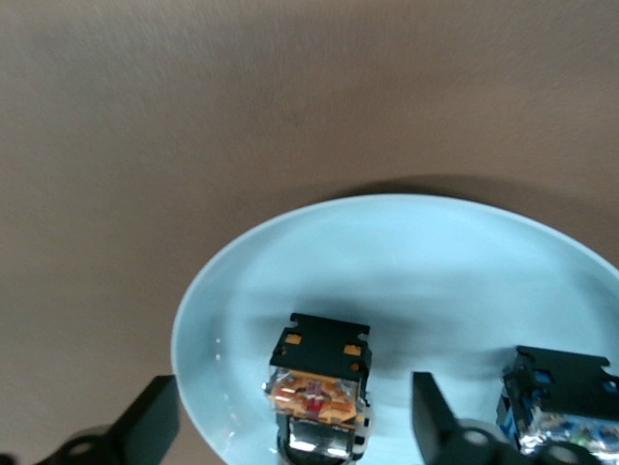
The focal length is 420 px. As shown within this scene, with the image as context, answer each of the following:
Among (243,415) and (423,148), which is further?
(243,415)

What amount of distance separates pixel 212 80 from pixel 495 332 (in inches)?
5.17

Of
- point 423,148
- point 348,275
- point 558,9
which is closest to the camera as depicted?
point 558,9

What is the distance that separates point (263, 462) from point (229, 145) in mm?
156

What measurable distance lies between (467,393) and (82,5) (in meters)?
0.195

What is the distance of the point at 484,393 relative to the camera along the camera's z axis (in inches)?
6.48

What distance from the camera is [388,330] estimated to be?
0.161 m

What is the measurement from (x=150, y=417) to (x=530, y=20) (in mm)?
157

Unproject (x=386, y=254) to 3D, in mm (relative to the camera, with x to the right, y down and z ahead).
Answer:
(27, 8, 144)

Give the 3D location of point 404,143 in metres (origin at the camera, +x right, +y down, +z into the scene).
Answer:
(0.029, -0.028, 0.127)

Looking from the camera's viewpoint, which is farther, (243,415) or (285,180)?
(243,415)

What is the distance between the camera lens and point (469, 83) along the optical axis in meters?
0.115

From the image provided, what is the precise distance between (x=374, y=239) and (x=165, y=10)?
0.097 m

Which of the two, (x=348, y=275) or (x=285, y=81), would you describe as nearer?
(x=285, y=81)

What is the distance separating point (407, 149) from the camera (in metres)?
0.128

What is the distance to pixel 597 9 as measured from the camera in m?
0.100

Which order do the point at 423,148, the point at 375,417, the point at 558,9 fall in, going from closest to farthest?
the point at 558,9 < the point at 423,148 < the point at 375,417

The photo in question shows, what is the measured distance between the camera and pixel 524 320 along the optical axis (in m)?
0.144

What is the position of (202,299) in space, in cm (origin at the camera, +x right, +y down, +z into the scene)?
(-4.0, 2.5, 15.8)

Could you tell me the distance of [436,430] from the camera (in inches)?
4.52

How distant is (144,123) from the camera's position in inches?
5.70

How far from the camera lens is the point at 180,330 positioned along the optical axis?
0.537ft
